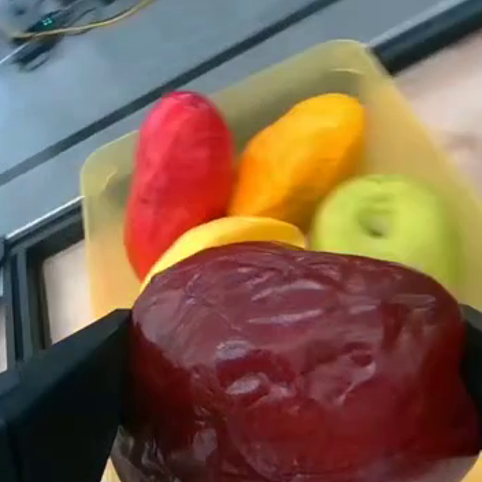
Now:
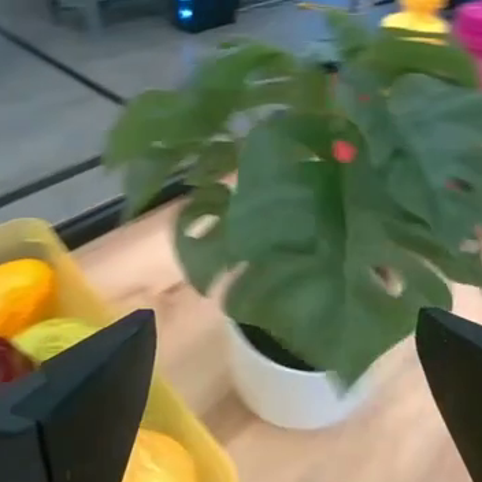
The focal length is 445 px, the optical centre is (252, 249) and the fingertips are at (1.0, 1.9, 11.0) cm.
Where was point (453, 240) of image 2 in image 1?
out of view
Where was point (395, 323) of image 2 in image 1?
out of view
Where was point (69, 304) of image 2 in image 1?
[383, 151]
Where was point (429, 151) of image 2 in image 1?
out of view
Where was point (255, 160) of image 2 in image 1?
out of view
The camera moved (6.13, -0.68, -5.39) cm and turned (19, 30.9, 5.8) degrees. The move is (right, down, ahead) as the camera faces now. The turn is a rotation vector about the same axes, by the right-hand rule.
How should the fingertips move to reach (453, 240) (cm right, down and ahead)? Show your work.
Same point in image 1: out of view, so can't triangulate
Depth by eye ≈ 14.1 cm
Right of the camera = (x - centre x) · depth / focal length = (453 - 252) · 14.1 / 445 = 6.4 cm
Down from the camera = (y - centre y) · depth / focal length = (240 - 249) · 14.1 / 445 = -0.3 cm
Offset = (right, down, depth) - fingertips = (6.4, -0.3, 14.1) - (1.0, 1.9, 11.0) = (5.4, -2.2, 3.1) cm
Would the fingertips close on that exact spot? no
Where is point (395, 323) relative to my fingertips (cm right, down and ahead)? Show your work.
Same point in image 1: out of view, so can't triangulate
Depth by eye ≈ 16.6 cm
Right of the camera = (x - centre x) · depth / focal length = (395 - 252) · 16.6 / 445 = 5.3 cm
Down from the camera = (y - centre y) · depth / focal length = (323 - 249) · 16.6 / 445 = 2.8 cm
Offset = (right, down, depth) - fingertips = (5.3, 2.8, 16.6) - (1.0, 1.9, 11.0) = (4.3, 0.9, 5.6) cm
Would the fingertips close on that exact spot? no
